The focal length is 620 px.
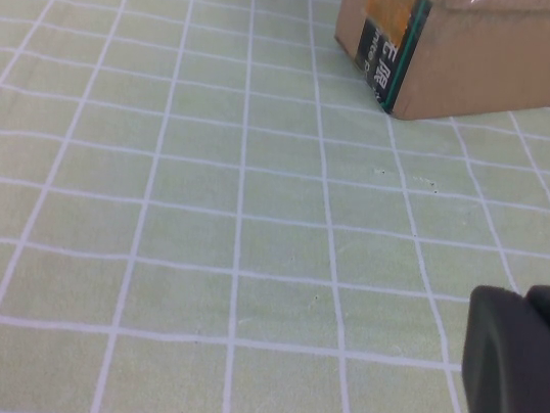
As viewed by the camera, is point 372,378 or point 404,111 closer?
point 372,378

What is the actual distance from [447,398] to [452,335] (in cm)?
3.4

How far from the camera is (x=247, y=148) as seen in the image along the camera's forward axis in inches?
14.21

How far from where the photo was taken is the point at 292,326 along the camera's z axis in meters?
0.272

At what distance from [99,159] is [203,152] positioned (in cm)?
5.6

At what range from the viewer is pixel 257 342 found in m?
0.262

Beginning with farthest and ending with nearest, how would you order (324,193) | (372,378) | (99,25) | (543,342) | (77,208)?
(99,25) > (324,193) > (77,208) > (372,378) > (543,342)

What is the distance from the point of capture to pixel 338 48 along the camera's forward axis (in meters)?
0.473

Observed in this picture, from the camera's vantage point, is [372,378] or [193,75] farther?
[193,75]

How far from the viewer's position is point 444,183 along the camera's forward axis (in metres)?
0.371

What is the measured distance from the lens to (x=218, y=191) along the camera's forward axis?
1.077ft

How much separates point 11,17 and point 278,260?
0.264m

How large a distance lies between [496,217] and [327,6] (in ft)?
0.841

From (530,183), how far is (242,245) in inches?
7.73

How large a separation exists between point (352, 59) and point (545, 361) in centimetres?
39.7

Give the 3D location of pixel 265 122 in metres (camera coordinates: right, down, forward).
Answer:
(-0.006, -0.052, 0.383)

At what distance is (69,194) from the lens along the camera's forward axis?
1.008 feet

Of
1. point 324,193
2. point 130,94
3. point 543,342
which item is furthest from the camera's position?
point 130,94

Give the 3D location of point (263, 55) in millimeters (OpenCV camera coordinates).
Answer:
(-8, -108, 444)

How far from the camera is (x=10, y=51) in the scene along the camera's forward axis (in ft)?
1.286

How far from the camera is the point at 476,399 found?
106 mm

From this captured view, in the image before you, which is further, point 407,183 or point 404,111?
point 404,111

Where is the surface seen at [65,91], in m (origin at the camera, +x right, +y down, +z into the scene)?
(-0.123, -0.068, 0.370)
